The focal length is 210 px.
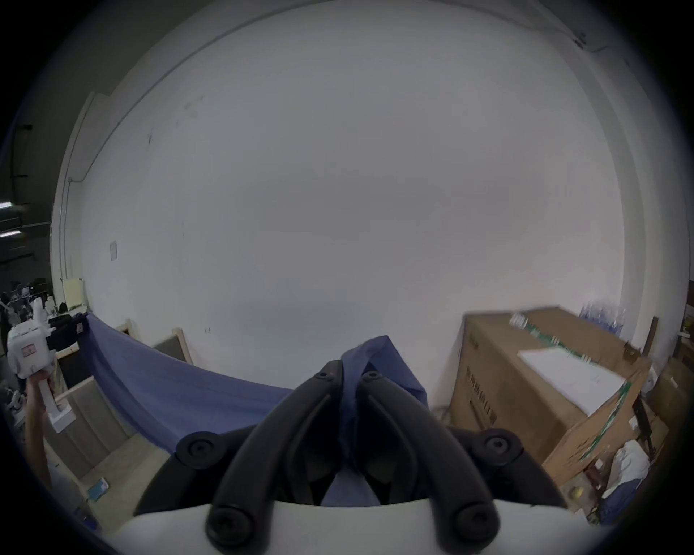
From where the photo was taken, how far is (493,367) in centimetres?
46.2

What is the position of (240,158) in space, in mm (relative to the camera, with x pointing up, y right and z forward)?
(544, -485, 758)

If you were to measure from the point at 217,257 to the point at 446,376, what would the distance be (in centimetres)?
118.2

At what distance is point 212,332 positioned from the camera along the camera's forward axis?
933 millimetres

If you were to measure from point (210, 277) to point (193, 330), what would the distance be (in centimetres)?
38.5

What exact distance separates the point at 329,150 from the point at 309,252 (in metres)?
0.41

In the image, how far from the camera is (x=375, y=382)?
0.08 metres

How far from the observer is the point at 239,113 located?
0.72m

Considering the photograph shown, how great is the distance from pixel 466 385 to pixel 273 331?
84.2 centimetres

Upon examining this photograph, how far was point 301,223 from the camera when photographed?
76.4cm

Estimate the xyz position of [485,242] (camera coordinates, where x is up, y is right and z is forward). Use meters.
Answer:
(0.133, 0.529, 0.660)

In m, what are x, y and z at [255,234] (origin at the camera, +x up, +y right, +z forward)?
(0.182, -0.387, 0.802)

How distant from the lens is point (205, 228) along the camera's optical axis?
838mm

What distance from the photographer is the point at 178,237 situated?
87.5cm

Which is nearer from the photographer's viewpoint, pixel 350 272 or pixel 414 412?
pixel 414 412

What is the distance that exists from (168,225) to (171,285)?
1.161 ft

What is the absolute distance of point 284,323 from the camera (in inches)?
33.36

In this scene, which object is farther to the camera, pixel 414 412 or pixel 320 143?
pixel 320 143

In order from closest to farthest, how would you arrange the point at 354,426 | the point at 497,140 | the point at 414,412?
the point at 414,412, the point at 354,426, the point at 497,140

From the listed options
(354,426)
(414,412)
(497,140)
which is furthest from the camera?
(497,140)

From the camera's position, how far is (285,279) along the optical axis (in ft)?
2.67

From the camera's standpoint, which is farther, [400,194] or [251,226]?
[251,226]

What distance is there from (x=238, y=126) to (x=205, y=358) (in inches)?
50.76
